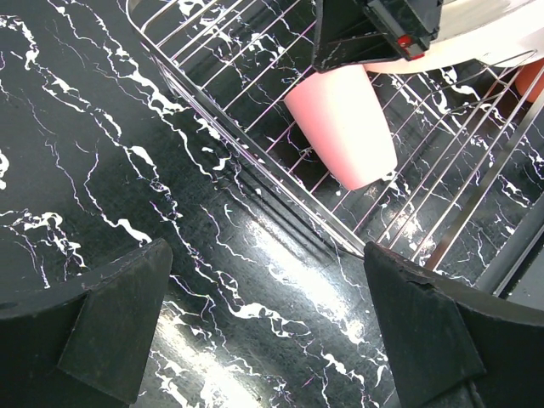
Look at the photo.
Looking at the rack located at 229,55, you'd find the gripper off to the right in this shot.
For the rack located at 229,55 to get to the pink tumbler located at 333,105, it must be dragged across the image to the right.
